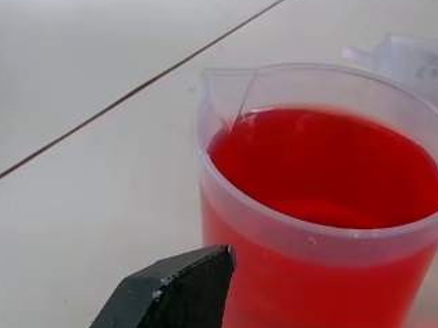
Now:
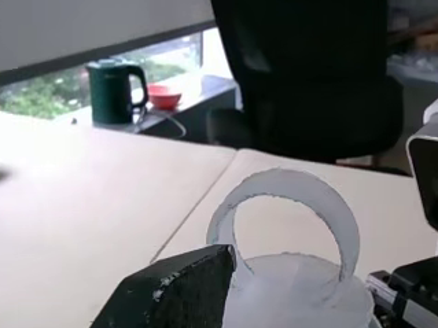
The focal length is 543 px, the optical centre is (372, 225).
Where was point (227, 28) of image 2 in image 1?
out of view
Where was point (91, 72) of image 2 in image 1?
out of view
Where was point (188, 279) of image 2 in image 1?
on the gripper
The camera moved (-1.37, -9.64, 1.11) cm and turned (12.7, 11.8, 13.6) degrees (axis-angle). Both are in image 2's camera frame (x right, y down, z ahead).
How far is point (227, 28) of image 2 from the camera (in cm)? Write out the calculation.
Same point in image 1: out of view, so can't triangulate
Depth by eye: about 131.1 cm
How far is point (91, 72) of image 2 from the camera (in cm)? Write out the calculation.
Same point in image 1: out of view, so can't triangulate
Depth by eye: about 136.3 cm
